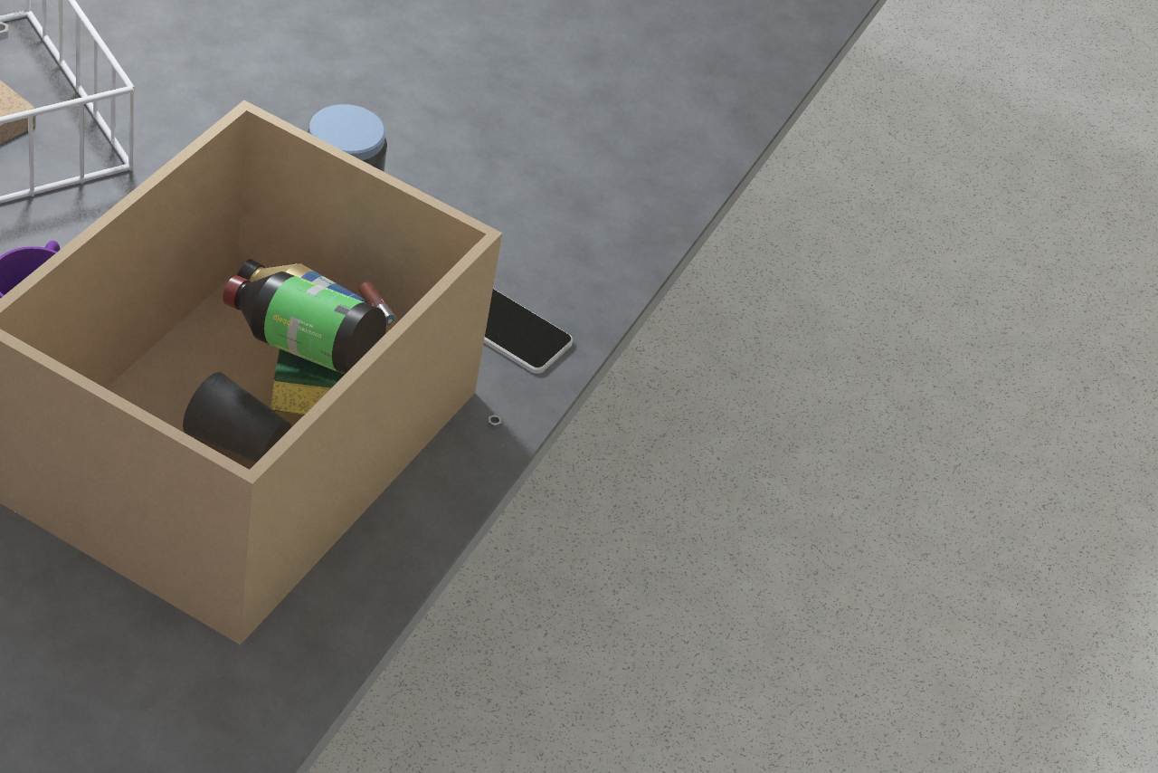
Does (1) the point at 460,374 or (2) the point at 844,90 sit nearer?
(1) the point at 460,374

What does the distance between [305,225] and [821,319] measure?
4.258 feet

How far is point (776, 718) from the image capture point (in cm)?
290.5

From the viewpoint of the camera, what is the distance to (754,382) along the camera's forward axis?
130.67 inches

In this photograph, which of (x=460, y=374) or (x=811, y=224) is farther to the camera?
(x=811, y=224)

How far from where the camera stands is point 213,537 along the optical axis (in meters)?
1.994

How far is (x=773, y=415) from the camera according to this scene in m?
3.277

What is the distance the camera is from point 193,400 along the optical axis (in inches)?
86.04

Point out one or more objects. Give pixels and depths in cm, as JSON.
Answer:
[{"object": "battery", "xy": [376, 300], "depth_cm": 219.7}]

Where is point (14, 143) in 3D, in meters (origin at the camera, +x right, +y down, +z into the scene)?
(-0.611, -0.263, 2.490)

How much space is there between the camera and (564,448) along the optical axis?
317.2 centimetres

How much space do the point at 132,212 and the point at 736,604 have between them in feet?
3.848

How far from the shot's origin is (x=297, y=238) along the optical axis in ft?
7.611

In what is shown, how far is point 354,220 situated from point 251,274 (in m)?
0.113

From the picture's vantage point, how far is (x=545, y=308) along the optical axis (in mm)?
2437

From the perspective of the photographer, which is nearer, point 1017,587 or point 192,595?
point 192,595

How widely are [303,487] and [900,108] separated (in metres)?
2.032

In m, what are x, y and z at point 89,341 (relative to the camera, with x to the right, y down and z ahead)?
(-0.465, -0.042, 2.182)
